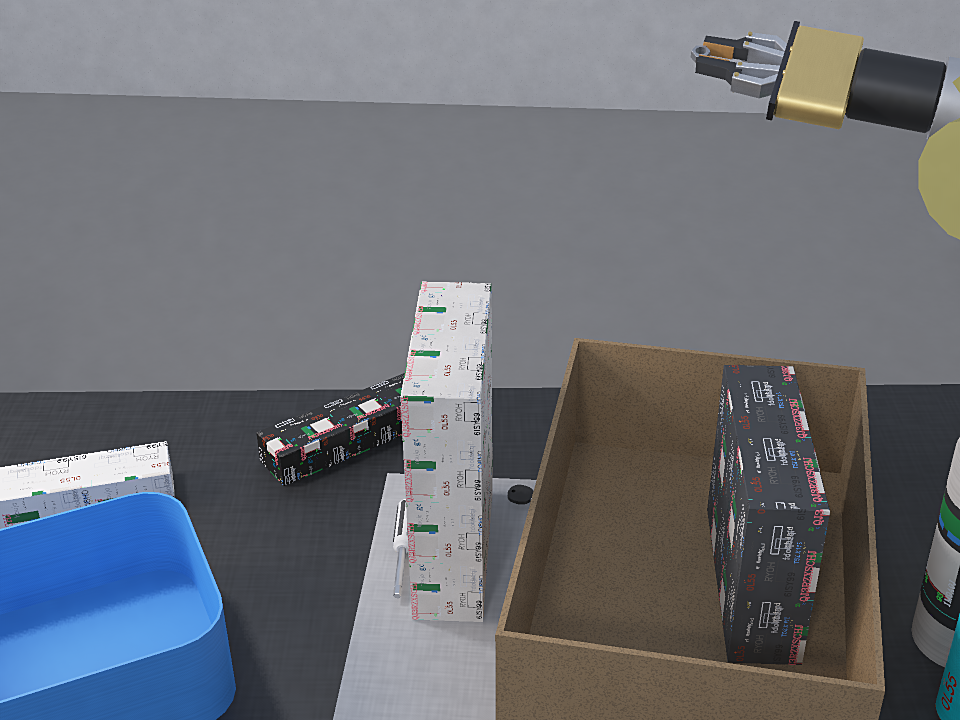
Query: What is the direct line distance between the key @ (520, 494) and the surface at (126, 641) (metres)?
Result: ~0.369 m.
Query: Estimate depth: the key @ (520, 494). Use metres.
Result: ~1.214 m.
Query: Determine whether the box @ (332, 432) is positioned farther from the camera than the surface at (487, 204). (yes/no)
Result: No.
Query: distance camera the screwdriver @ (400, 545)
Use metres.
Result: ~1.143 m.
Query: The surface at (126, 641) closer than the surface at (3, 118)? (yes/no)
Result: Yes.
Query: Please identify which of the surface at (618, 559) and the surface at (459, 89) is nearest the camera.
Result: The surface at (618, 559).
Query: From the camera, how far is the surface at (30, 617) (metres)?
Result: ~1.090 m.
